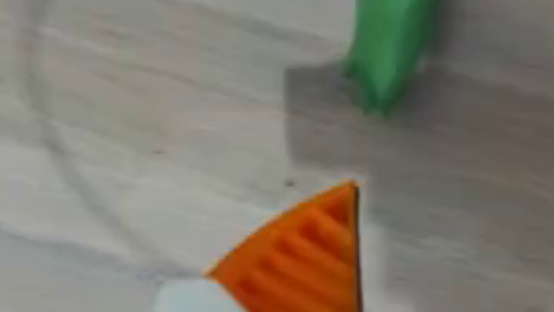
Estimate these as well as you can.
- At what distance from the camera does pixel x=419, y=254 appear?
- 36.9 centimeters
- Guess how far pixel x=205, y=53 is from the lens.
- 37.4 centimeters
- depth from camera for pixel x=126, y=122
- 38.4 centimeters
- Pixel x=287, y=112 is less than 20 centimeters from camera, true?
- no
- Is pixel x=183, y=96 at less than 20 centimeters from the camera?
- no
